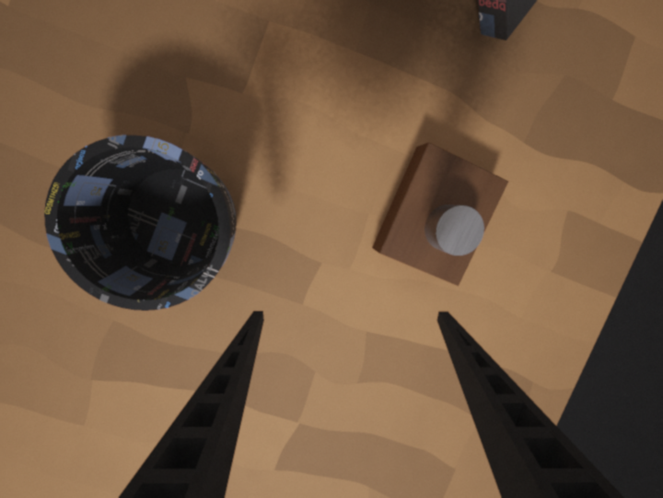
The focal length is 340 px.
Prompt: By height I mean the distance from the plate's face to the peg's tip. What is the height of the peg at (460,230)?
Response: ~16 mm

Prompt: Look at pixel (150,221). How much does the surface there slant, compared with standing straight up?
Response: ~90°

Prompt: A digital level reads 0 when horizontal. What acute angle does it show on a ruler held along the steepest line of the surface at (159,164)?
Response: ~81°

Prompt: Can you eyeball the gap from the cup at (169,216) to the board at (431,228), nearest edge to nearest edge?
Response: ~79 mm

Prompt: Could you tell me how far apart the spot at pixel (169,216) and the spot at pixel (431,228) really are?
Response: ~144 mm

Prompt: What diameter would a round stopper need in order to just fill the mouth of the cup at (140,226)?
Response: ~64 mm

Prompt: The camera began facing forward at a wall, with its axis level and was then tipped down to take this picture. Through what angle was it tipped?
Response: ~79°

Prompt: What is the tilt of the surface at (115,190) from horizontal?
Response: ~81°

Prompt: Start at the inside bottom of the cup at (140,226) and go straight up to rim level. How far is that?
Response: ~48 mm

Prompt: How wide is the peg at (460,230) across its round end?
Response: ~26 mm

